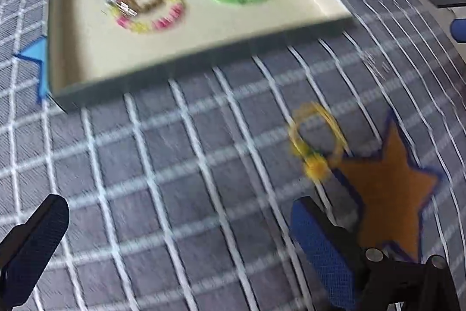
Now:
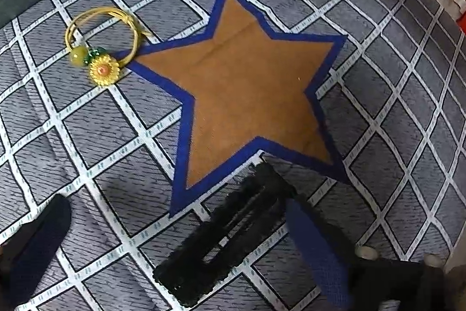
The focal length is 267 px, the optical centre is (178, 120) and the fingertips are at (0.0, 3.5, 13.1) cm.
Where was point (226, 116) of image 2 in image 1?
[379, 222]
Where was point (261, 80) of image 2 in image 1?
[399, 199]
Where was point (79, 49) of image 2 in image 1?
[303, 145]
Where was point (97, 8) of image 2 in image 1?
[313, 107]
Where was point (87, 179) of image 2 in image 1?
[291, 251]
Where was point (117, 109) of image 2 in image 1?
[319, 200]
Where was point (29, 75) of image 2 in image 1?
[246, 146]
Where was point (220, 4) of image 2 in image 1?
[388, 130]
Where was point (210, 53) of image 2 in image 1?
[378, 172]
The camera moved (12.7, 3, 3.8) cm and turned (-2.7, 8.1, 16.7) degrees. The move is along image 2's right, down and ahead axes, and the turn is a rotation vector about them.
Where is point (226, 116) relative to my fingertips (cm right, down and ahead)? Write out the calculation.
Match in image 1: (379, 222)
Lens distortion: too large to triangulate
Depth ≈ 14.4 cm
Right of the camera = (x - centre x) * depth / focal length = (226 - 178) * 14.4 / 267 = 2.6 cm
Down from the camera = (y - centre y) * depth / focal length = (116 - 120) * 14.4 / 267 = -0.2 cm
From the fingertips = (right, down, depth) - fingertips = (2.6, -0.2, 14.4) - (0.0, 3.5, 13.1) = (2.6, -3.7, 1.3) cm
Between the fingers? no
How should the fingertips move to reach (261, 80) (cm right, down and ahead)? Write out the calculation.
Match in image 1: (399, 199)
Lens distortion: too large to triangulate
Depth ≈ 15.1 cm
Right of the camera ≈ 4.9 cm
Down from the camera ≈ -2.4 cm
From the fingertips = (right, down, depth) - fingertips = (4.9, -2.4, 15.1) - (0.0, 3.5, 13.1) = (4.9, -5.9, 2.0) cm
Between the fingers? no
